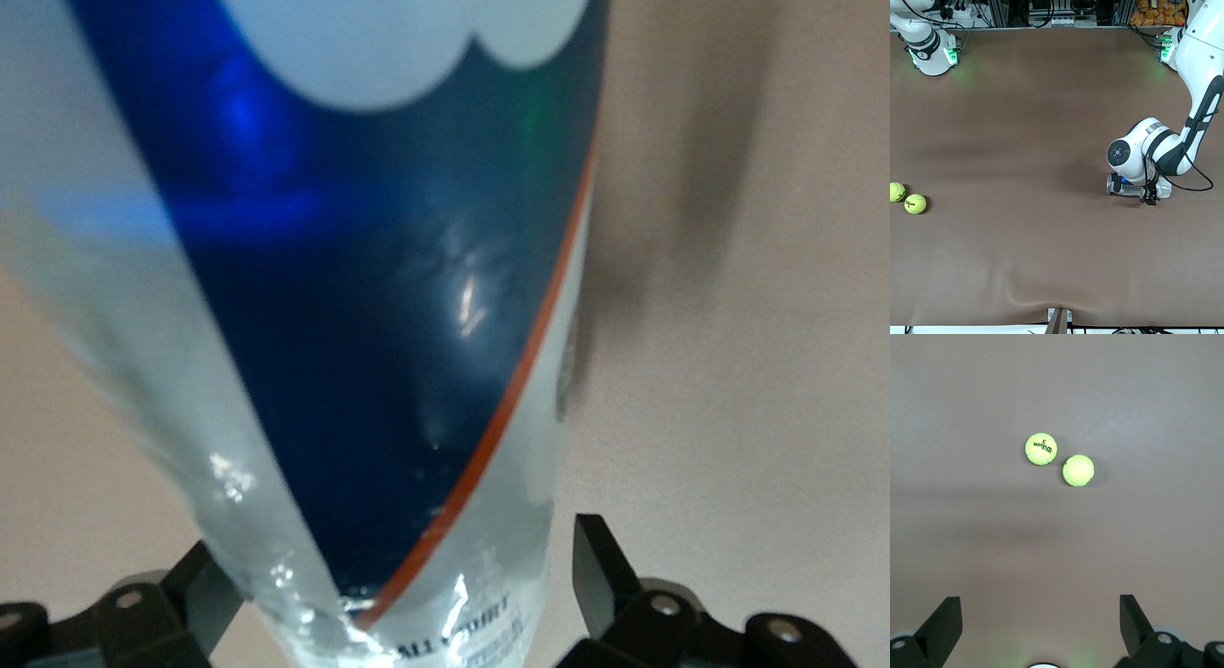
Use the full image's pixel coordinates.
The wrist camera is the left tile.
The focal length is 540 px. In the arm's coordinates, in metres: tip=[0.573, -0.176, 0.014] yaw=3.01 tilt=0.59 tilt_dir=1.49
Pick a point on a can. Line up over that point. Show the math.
Can: at (416, 279)
Going straight down, the gripper lands at: (416, 476)
Error right in the picture ≈ 0.007 m
Error up in the picture ≈ 0.096 m
Picture right, in the arm's axes = (cos(yaw), sin(yaw)) = (cos(3.01), sin(3.01)) = (-0.991, 0.131)
Picture up, in the arm's axes = (-sin(yaw), cos(yaw)) = (-0.131, -0.991)
Move = error right * picture right + error up * picture up = 0.007 * (-0.991, 0.131) + 0.096 * (-0.131, -0.991) = (-0.020, -0.094) m
Goal = tip + move = (0.573, -0.176) + (-0.020, -0.094) = (0.553, -0.270) m
Length of the move = sqrt((-0.020)^2 + (-0.094)^2) = 0.096 m
Already lined up (within 0.02 m)? 0.096 >= 0.02, so no
